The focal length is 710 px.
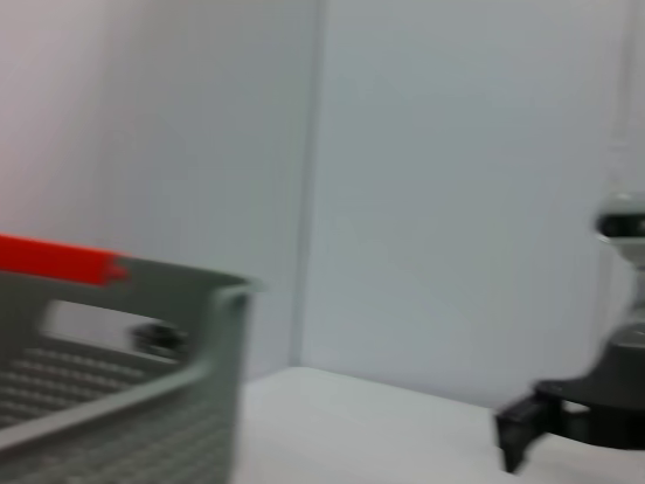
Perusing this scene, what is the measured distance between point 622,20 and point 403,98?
27.3 cm

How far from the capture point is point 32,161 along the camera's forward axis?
0.56 m

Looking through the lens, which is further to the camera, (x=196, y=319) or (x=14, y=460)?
(x=196, y=319)

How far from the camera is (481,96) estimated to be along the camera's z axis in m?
0.90

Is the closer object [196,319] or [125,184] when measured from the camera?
[196,319]

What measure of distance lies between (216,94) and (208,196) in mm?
110

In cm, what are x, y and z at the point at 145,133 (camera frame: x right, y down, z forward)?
(-16.6, -10.2, 67.3)

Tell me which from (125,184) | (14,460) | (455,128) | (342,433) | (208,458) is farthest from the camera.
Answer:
(455,128)

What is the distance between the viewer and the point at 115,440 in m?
0.29

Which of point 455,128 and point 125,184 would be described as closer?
point 125,184

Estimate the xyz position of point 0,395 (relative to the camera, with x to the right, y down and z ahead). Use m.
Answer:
(-0.221, 0.106, 0.496)

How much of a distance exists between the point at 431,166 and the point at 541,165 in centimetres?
13.6

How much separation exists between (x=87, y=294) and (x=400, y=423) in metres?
0.44

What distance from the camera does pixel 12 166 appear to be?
546 mm

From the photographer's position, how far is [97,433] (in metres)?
0.28

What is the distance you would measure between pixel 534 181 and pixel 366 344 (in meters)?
0.31

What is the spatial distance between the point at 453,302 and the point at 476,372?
3.68 inches

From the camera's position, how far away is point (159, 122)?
688 millimetres

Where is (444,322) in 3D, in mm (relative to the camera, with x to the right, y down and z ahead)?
(159, 105, 926)

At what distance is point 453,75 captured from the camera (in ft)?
2.99

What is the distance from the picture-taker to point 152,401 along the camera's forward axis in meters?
0.31

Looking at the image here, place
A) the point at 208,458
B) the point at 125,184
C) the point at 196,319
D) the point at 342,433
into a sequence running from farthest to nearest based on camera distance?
1. the point at 342,433
2. the point at 125,184
3. the point at 196,319
4. the point at 208,458

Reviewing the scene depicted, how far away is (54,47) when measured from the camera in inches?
22.42
